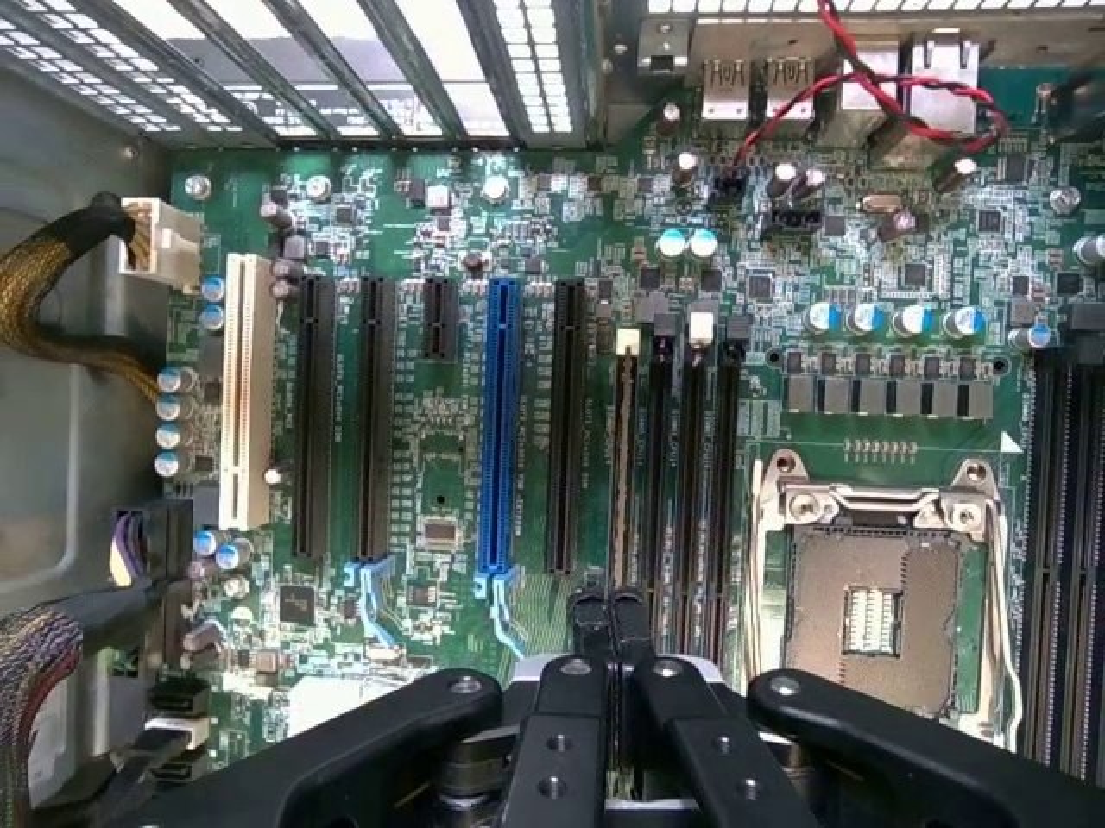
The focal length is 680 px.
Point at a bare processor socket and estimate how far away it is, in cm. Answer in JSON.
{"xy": [874, 604], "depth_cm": 20.5}
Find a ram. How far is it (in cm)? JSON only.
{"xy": [620, 451], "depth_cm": 21.0}
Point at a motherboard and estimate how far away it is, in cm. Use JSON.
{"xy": [430, 499], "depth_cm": 21.9}
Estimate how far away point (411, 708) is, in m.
0.096
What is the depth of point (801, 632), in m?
0.206
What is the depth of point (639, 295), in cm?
21.1
